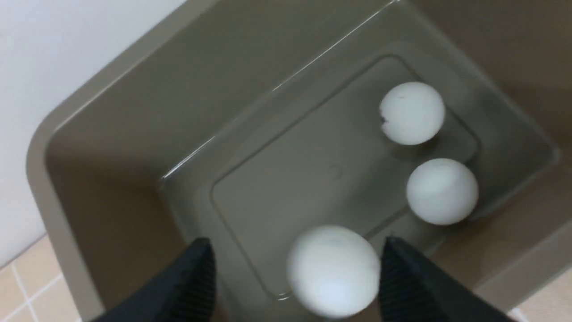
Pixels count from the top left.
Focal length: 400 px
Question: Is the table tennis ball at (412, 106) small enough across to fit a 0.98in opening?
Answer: nope

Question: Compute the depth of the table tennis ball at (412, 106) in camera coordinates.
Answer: ~252mm

